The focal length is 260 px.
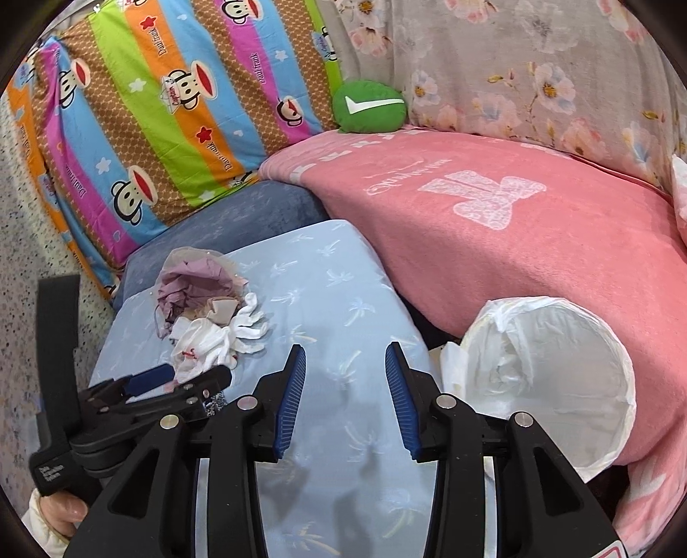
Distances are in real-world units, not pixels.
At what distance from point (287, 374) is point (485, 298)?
38.7cm

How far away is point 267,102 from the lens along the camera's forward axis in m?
0.862

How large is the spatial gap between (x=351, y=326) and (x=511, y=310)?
0.209 meters

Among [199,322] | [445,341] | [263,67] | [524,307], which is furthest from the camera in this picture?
[263,67]

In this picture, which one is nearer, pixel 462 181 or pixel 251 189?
pixel 462 181

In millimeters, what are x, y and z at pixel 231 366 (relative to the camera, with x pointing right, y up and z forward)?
(-152, -103, 321)

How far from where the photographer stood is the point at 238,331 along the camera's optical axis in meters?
0.364

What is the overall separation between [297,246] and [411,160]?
1.402ft

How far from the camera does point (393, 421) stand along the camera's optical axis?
23.9cm

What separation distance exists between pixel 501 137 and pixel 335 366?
1.007m

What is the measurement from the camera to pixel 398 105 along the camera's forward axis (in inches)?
39.46

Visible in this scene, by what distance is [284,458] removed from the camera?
0.228 meters

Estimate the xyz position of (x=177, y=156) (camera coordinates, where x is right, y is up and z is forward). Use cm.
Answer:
(-61.9, 49.2, 75.2)

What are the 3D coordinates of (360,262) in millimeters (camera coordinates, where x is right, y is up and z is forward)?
(25, 43, 441)

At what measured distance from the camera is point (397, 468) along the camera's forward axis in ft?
0.662

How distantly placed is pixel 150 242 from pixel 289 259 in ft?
2.458

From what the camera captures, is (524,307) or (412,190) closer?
(524,307)

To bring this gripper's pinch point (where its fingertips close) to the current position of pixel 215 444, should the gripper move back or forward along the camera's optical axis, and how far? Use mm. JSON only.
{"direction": "back", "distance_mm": 71}

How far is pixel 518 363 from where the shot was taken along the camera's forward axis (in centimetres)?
34.0

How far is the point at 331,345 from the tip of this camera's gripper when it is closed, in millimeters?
203

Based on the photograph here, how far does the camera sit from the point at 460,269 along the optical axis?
416mm

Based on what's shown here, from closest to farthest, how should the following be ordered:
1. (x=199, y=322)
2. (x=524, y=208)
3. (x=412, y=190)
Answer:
(x=199, y=322) < (x=524, y=208) < (x=412, y=190)

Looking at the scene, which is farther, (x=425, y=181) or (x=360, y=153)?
(x=360, y=153)

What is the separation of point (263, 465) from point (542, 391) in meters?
0.442

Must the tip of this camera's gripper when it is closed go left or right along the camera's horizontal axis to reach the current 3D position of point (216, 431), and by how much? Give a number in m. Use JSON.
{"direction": "left", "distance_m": 0.039}

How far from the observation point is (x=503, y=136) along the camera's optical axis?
745mm

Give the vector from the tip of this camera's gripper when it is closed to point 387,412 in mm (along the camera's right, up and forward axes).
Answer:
(41, -89, 119)
